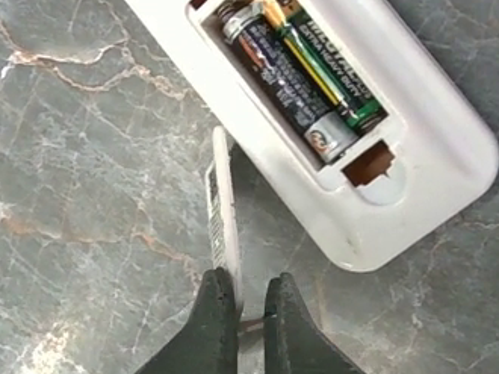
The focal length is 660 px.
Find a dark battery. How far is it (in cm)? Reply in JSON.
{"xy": [259, 49], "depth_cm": 15.4}
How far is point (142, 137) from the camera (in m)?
0.190
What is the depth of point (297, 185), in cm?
15.9
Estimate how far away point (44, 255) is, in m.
0.210
